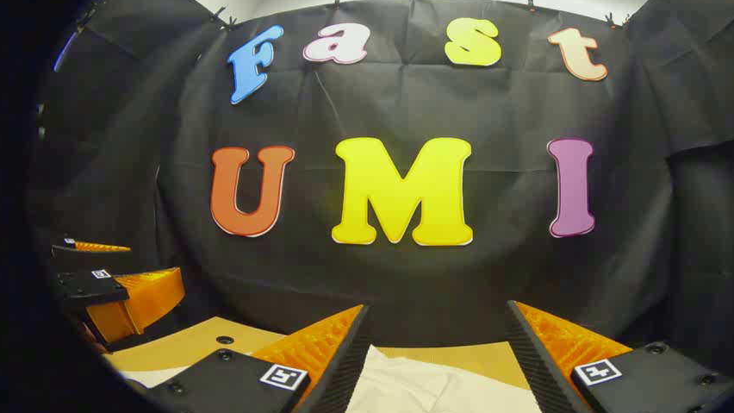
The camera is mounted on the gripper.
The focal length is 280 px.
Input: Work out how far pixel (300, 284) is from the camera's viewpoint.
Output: About 73.0cm.
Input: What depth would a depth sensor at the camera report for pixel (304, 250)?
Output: Looks like 73.2cm.
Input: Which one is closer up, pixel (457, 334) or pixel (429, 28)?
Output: It looks like pixel (457, 334) is nearer.
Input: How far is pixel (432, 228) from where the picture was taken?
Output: About 66.1cm from the camera.
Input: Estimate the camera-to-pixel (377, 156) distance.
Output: 70.7cm from the camera.
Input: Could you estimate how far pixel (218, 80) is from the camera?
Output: Roughly 82.8cm.
